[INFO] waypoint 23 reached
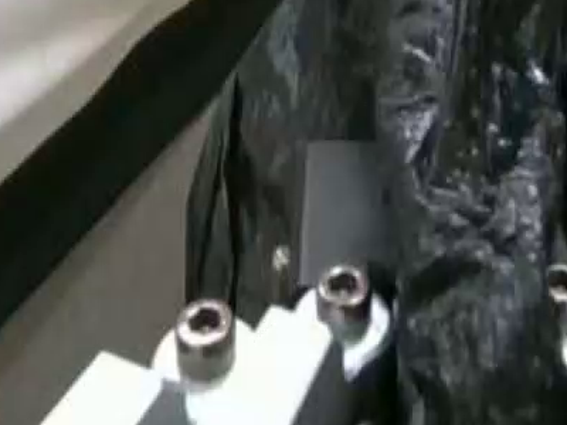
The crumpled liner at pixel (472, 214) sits 9 centimeters from the camera.
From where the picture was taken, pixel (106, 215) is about 42 centimeters away.
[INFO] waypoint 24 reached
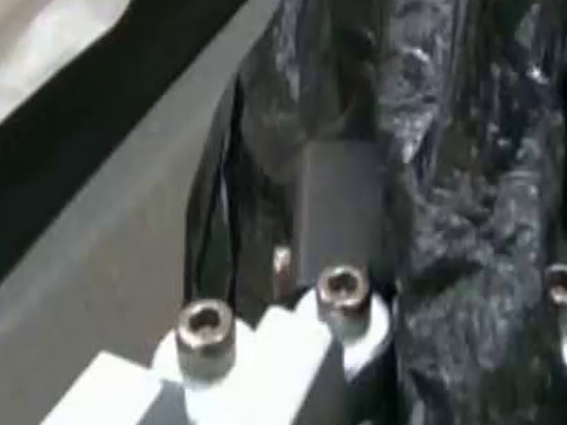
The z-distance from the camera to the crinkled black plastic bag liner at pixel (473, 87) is 10 centimeters.
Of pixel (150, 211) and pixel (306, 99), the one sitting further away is pixel (150, 211).
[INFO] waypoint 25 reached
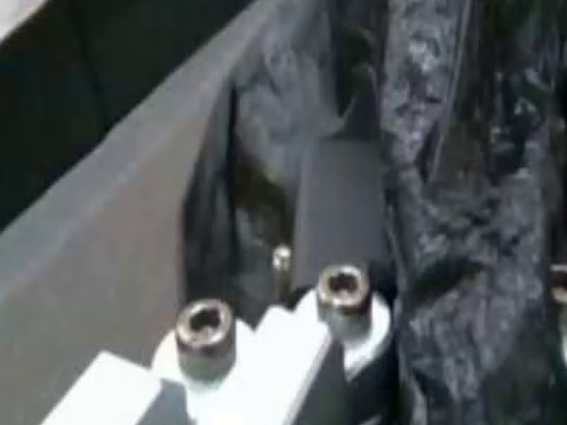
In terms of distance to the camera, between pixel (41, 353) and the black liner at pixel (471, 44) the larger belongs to pixel (41, 353).
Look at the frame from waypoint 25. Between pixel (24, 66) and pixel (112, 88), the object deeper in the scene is pixel (112, 88).
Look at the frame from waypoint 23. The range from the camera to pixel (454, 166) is 10 centimeters.
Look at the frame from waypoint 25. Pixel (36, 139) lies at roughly 50 centimeters from the camera.
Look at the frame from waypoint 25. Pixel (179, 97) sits 61 centimeters from the camera.
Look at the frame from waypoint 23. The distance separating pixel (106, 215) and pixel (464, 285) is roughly 36 centimeters.
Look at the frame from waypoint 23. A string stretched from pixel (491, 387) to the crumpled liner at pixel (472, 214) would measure 2 centimeters.
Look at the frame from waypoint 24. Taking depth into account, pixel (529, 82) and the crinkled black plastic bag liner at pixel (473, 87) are 1 centimeter apart.
